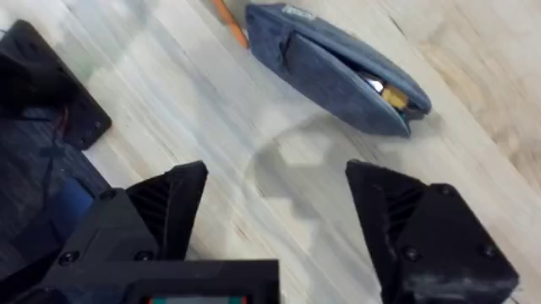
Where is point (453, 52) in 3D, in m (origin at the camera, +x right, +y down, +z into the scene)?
(0.218, -0.116, 0.377)

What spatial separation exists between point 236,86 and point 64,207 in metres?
1.47

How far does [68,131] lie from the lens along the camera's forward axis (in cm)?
45.4

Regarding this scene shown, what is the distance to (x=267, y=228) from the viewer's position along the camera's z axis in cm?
44.1

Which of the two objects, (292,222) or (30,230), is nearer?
(292,222)

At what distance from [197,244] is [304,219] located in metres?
0.17

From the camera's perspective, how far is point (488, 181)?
390 millimetres

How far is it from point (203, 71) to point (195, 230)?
232 mm

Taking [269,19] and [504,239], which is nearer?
[269,19]

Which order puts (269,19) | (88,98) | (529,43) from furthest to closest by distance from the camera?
(88,98) > (529,43) > (269,19)

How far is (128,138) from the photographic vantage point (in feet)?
1.49

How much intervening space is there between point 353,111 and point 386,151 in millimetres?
94

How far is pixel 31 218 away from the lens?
151.5 centimetres

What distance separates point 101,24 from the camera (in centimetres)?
43.8

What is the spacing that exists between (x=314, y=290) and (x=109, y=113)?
0.39 m

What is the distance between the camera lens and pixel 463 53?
0.38 metres

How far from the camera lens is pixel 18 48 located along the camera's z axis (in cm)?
44.7

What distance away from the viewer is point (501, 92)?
0.38 metres

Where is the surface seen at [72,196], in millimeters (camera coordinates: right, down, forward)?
(-955, 230, 1459)

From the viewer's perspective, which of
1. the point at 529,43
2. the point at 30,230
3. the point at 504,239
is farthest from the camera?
the point at 30,230

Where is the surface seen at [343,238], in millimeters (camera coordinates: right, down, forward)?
(96, 126, 427)

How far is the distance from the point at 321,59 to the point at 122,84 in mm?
295

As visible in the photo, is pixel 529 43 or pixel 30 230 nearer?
pixel 529 43
